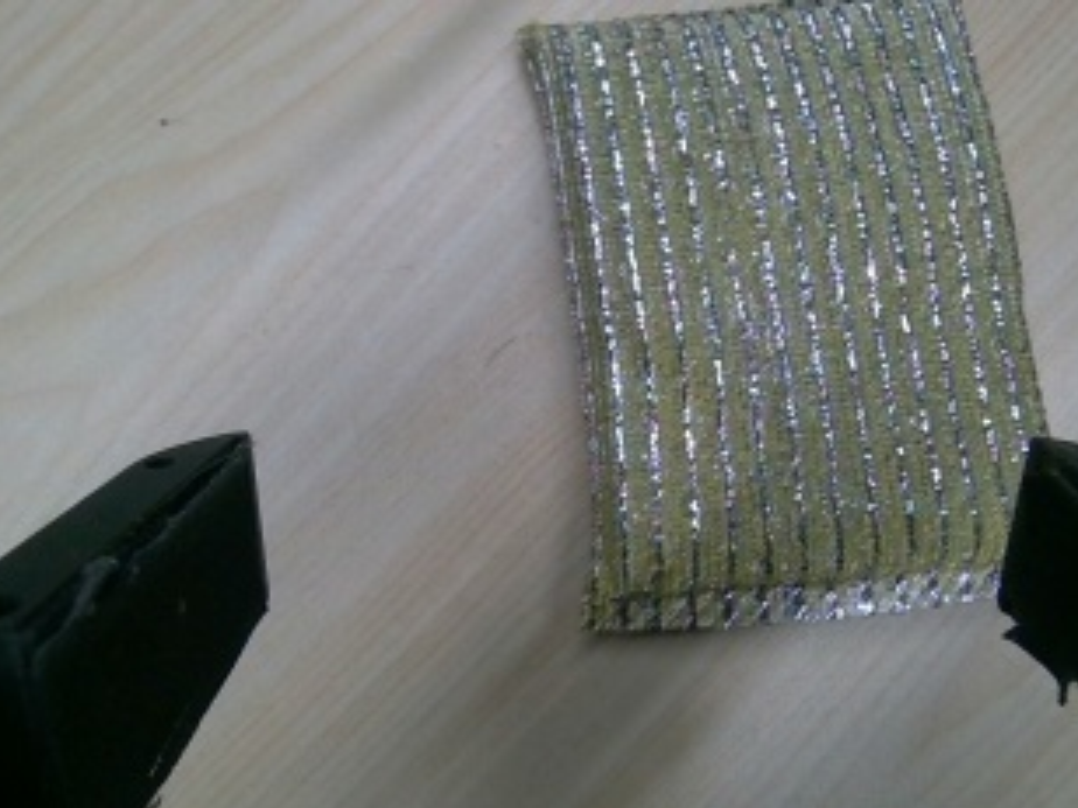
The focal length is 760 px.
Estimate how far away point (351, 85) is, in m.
0.165
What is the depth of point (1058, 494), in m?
0.080
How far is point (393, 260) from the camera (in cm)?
16.0
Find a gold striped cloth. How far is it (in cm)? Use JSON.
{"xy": [813, 407], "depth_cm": 14.3}
